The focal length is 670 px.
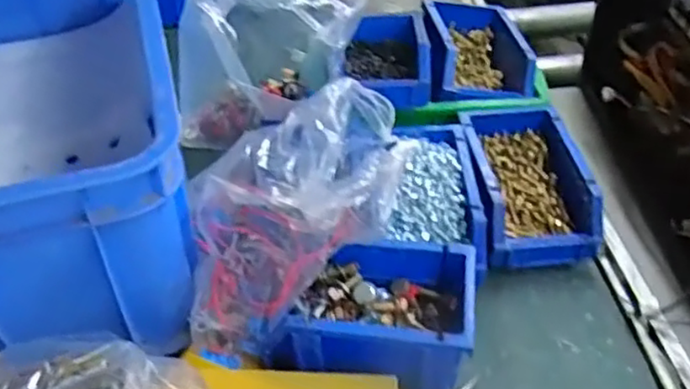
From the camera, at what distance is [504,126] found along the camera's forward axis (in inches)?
26.48

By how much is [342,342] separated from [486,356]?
0.126 m

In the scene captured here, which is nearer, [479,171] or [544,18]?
[479,171]

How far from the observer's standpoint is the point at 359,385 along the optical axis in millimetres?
500

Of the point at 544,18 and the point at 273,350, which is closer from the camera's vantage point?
the point at 273,350

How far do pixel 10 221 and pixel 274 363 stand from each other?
217 millimetres

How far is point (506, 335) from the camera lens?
55.7 centimetres

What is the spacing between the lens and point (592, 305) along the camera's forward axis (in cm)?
58.3

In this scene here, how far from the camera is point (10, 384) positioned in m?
0.458

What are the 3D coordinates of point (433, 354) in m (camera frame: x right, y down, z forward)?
(0.063, 0.114, 0.479)

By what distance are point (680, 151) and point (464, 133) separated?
0.247 metres

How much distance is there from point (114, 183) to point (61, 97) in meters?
0.430

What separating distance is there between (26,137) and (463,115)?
48.6 cm

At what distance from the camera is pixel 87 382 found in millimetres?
483

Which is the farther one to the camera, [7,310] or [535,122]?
[535,122]

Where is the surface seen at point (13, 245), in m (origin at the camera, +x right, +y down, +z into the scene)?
(-0.220, 0.034, 0.446)

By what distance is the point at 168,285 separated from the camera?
0.537m

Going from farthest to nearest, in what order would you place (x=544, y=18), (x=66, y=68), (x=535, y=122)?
(x=544, y=18) → (x=66, y=68) → (x=535, y=122)

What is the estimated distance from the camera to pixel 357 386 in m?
0.499

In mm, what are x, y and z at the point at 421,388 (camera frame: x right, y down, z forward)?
(56, 142, 492)

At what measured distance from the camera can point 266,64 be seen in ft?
2.592

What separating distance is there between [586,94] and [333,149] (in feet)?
1.509

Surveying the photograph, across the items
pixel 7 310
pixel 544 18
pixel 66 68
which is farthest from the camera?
pixel 544 18
